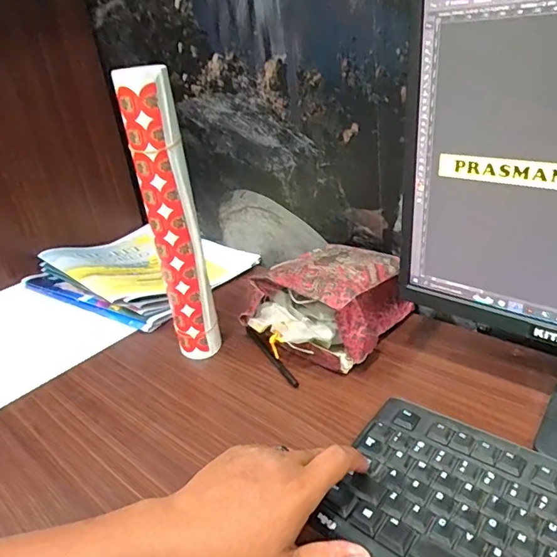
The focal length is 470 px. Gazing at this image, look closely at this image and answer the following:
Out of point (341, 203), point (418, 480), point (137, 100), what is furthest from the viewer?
point (341, 203)

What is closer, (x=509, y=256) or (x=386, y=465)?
(x=386, y=465)

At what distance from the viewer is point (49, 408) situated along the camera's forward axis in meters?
0.53

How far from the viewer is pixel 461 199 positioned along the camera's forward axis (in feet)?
1.61

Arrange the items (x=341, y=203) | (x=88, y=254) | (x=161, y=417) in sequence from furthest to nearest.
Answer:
(x=88, y=254) > (x=341, y=203) > (x=161, y=417)

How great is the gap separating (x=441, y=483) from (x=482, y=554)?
0.183 ft

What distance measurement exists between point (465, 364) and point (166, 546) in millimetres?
370

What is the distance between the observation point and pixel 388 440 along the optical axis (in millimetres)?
406

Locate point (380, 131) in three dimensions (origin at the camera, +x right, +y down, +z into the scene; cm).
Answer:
(12.1, -17.5, 56.1)

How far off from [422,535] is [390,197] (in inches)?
15.49

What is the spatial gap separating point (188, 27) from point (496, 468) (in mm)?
682

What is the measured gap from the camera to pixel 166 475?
1.444ft

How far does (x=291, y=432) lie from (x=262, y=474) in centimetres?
15.3

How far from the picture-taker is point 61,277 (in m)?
0.82

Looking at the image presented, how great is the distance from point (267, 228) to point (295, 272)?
240mm

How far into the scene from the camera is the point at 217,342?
1.938ft

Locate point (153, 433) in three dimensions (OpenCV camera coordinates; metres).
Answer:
(-0.127, 0.157, 0.479)

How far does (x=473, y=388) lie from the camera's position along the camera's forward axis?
49.2 centimetres

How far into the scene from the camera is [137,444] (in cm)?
46.5

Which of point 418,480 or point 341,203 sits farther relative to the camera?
point 341,203

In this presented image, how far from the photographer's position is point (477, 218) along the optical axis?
19.50 inches

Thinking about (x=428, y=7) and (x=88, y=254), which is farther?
(x=88, y=254)

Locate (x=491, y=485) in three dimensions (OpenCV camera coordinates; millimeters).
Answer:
(162, 158, 358)
